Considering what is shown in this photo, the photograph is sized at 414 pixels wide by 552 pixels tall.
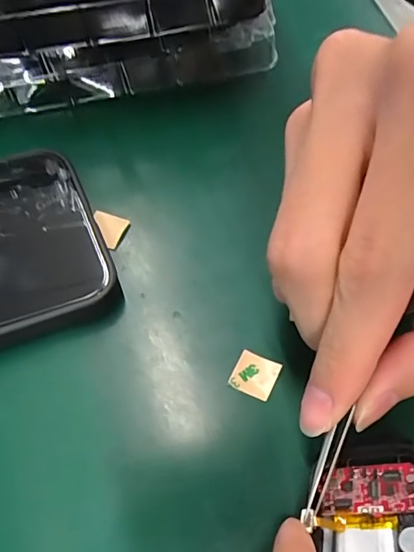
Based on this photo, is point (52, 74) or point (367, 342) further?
point (52, 74)

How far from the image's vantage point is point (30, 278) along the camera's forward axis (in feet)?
0.99

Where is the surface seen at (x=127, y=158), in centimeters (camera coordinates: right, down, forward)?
(-3.8, -5.4, 25.0)

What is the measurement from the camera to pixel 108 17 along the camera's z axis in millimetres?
210

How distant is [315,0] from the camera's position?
12.08 inches

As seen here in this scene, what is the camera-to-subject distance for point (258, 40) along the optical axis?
251 millimetres

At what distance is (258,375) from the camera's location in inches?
6.10

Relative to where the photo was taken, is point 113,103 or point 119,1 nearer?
point 119,1

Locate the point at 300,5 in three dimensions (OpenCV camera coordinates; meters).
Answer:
(0.059, -0.152, 0.301)

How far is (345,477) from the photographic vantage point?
4.88 inches

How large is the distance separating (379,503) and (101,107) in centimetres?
21.3

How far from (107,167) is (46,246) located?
0.08m

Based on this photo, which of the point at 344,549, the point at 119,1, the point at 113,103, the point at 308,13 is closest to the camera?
the point at 344,549

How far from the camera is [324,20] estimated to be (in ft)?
1.04

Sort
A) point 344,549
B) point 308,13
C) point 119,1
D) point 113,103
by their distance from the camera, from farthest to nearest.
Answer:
point 308,13 → point 113,103 → point 119,1 → point 344,549

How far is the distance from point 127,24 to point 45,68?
39mm

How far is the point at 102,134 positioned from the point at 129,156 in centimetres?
1.5

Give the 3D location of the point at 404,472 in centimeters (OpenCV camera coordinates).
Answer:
(5.8, 5.7, 11.5)

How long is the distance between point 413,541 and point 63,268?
10.24 inches

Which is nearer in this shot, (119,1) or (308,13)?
(119,1)

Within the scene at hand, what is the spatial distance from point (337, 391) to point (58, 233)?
0.22 m

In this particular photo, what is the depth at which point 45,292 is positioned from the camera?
0.31 m

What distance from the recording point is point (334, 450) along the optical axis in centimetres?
12.2
